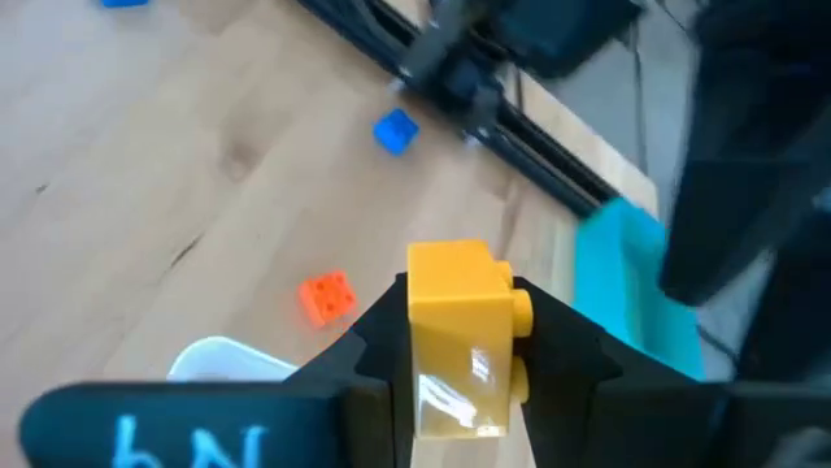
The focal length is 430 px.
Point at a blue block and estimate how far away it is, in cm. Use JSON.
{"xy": [396, 129], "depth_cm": 41.3}
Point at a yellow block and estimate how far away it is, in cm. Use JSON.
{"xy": [469, 307], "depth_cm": 8.2}
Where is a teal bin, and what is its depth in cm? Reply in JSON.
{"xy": [621, 299], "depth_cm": 41.7}
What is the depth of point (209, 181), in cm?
31.4
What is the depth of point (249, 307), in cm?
29.4
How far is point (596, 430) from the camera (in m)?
0.06
